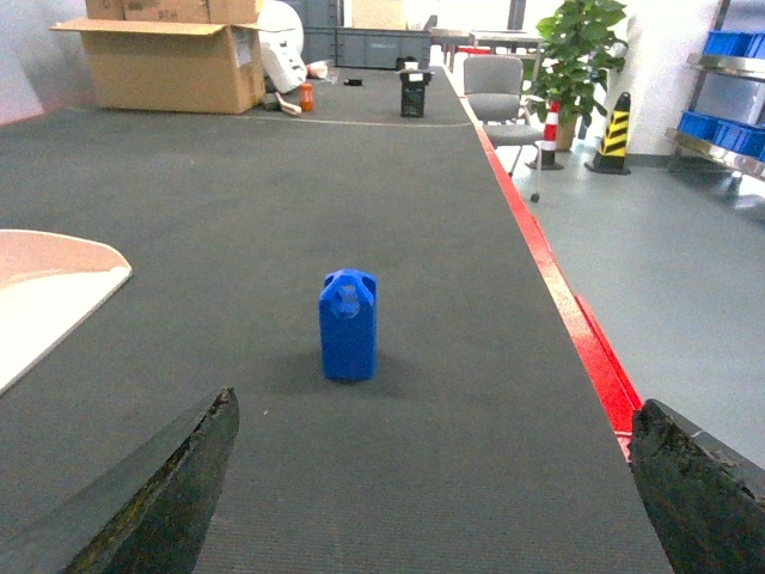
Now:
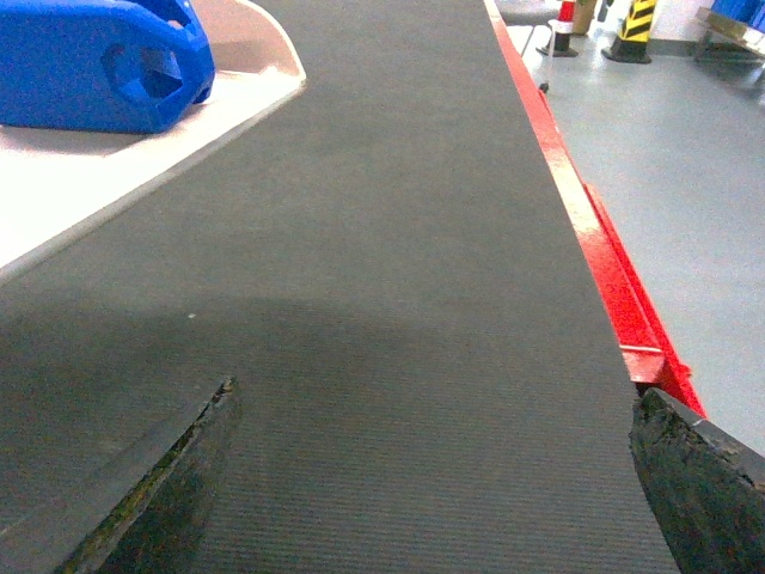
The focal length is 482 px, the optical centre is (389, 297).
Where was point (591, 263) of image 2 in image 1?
[586, 364]
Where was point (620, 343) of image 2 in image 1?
[615, 430]
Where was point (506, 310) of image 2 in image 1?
[519, 404]
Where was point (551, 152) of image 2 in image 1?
[546, 269]
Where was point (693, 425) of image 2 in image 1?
on the gripper
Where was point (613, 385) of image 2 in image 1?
[612, 465]
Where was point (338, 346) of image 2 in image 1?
[386, 435]
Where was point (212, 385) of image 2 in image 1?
[288, 469]
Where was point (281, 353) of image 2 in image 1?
[341, 442]
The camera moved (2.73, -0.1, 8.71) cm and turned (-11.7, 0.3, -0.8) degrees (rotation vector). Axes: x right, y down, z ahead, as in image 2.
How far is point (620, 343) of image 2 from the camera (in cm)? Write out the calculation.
In image 1: (615, 430)
Lens distortion: small
With the camera's turn undone = (615, 430) rotated by (11.7, -0.3, 0.8) degrees = (603, 331)
Shift in x = 603 − 620 = -17 px
Pixels from centre = 603 − 389 = 214 px
Depth = (focal length × move right − pixels from centre × move ahead) / shift = (482 × 2.73 − 214 × 8.71) / (-17) = (1315.86 − 1863.94) / (-17) = -548.08 / (-17) = 32.2 cm
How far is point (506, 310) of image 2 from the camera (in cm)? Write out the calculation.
In image 1: (519, 404)
Lens distortion: small
With the camera's turn undone = (519, 404) rotated by (11.7, -0.3, 0.8) degrees = (512, 306)
Shift in x = 512 − 506 = 6 px, too small to triangulate
Depth by eye ≈ 34.0 cm
